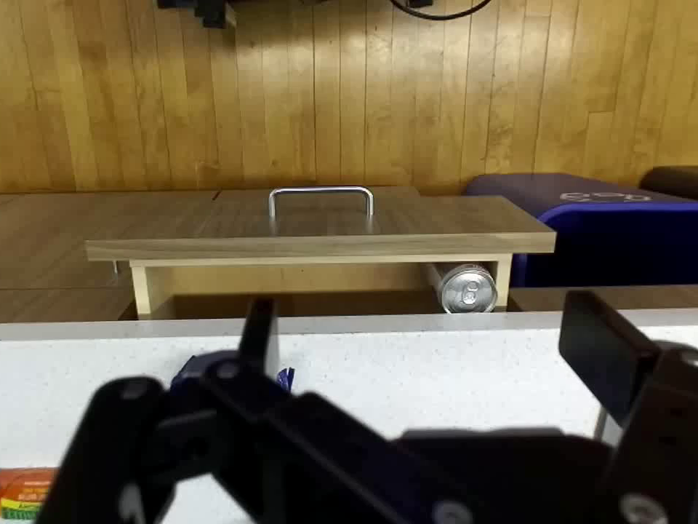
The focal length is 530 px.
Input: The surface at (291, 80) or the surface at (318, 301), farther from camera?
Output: surface at (291, 80)
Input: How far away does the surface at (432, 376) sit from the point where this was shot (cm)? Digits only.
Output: 48.1
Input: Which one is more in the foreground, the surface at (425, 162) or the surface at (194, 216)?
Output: surface at (194, 216)
